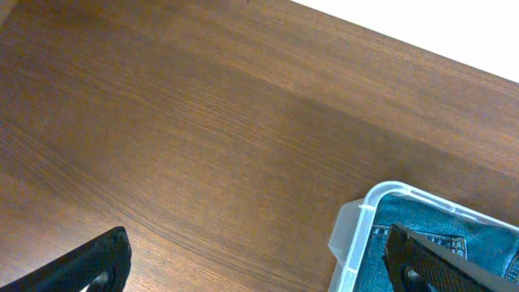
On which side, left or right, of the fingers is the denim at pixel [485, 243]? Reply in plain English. To reach the denim at pixel [485, 243], the hand has to go right.
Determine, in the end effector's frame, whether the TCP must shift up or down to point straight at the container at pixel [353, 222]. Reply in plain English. In the gripper's own frame, pointing straight at the container at pixel [353, 222] requires the gripper to move down.
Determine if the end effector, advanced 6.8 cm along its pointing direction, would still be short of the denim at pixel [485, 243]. yes
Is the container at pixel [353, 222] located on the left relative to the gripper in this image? no
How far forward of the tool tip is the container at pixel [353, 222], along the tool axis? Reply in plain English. The container at pixel [353, 222] lies ahead of the gripper tips, along the gripper axis, by 12.3 cm.
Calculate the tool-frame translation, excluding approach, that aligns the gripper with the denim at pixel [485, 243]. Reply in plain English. Aligning the claw with the denim at pixel [485, 243] in the end effector's frame takes 19.5 cm right and 10.2 cm down.
